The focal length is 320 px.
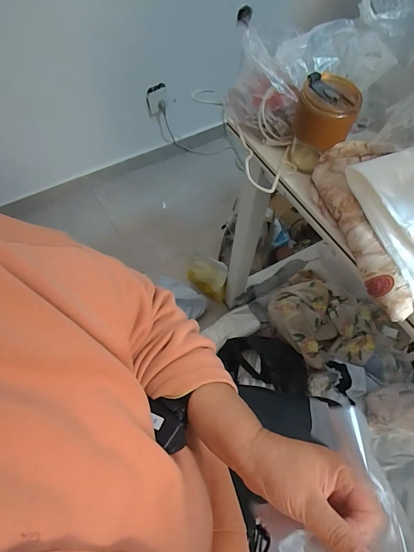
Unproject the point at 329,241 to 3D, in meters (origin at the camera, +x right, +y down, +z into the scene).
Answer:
(0.436, -0.121, 1.126)

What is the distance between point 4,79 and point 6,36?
14.9 centimetres

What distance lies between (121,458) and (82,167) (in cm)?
138.9

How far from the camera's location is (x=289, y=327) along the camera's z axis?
3.313 ft

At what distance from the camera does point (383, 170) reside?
433mm

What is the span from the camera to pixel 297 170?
53.4cm

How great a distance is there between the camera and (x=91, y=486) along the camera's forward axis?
235 mm

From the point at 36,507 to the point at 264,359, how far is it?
0.802m

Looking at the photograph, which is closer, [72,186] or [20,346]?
[20,346]

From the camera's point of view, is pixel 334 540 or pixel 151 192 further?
pixel 151 192

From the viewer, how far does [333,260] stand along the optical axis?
1119 millimetres

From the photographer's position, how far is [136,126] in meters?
1.347

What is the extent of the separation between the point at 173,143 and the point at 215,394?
142.0 cm

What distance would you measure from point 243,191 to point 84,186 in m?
0.687

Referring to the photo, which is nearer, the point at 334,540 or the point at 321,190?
the point at 334,540

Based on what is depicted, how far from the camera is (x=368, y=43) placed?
51.4 cm

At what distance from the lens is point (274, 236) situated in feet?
4.247

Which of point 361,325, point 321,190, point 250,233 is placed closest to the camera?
point 321,190

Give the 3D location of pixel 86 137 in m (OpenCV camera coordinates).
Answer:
(-0.506, -0.580, 1.329)

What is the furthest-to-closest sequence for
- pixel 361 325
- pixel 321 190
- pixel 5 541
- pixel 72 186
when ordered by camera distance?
pixel 72 186
pixel 361 325
pixel 321 190
pixel 5 541

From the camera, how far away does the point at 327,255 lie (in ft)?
3.697

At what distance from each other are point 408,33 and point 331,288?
2.759 ft

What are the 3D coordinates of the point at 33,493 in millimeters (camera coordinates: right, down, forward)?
(-108, 136, 197)
